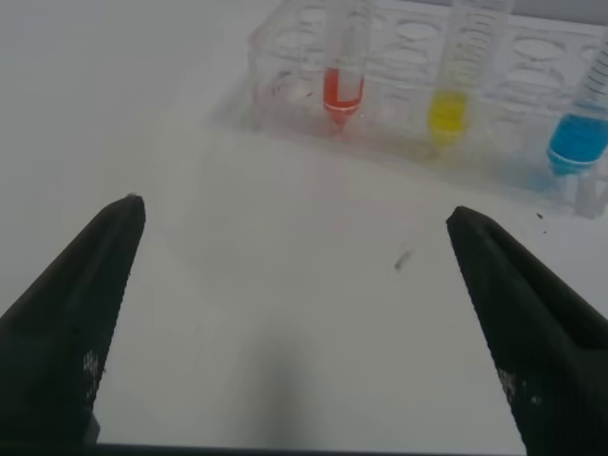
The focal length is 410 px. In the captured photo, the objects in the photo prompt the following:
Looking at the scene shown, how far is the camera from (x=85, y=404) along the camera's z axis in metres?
0.078

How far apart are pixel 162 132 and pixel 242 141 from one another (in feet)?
0.226

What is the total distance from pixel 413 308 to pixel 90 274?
187 millimetres

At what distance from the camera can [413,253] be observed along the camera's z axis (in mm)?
257

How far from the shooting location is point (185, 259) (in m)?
0.252

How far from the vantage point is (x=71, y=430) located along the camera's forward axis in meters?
0.073

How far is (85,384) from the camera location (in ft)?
0.258

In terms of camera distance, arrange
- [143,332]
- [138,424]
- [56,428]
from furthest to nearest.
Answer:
[143,332] → [138,424] → [56,428]

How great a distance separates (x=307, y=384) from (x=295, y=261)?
74 millimetres

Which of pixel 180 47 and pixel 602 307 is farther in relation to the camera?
pixel 180 47

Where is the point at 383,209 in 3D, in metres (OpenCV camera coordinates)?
(0.051, -0.012, 0.279)

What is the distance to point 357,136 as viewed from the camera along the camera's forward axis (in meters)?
0.323

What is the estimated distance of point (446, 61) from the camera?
26.4 centimetres

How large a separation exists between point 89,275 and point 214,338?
0.145 m

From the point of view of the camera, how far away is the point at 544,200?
284mm

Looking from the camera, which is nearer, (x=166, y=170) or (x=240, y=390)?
(x=240, y=390)

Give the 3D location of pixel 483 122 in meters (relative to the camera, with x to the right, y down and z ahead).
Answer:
(0.114, -0.068, 0.277)

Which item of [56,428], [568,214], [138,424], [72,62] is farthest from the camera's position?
[72,62]

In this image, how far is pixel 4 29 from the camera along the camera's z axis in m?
0.447

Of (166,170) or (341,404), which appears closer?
(341,404)

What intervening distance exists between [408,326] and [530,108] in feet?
0.505

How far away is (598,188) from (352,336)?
0.198 meters

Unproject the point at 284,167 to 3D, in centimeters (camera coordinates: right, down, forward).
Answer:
(-1.5, -4.4, 30.3)
